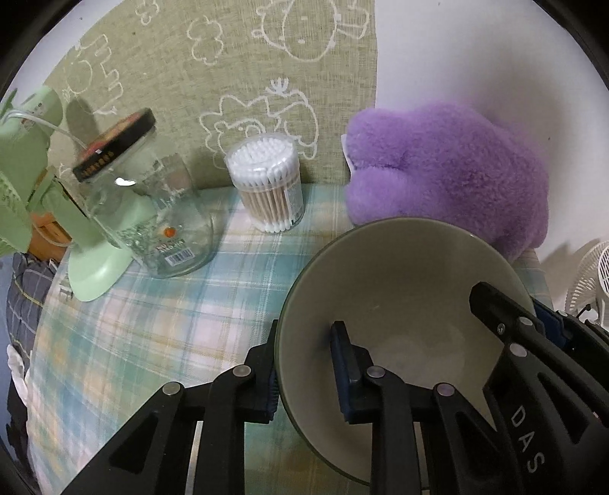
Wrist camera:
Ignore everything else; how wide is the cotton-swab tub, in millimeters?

51

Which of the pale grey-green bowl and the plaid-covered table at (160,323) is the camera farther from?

plaid-covered table

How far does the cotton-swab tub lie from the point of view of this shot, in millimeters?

168

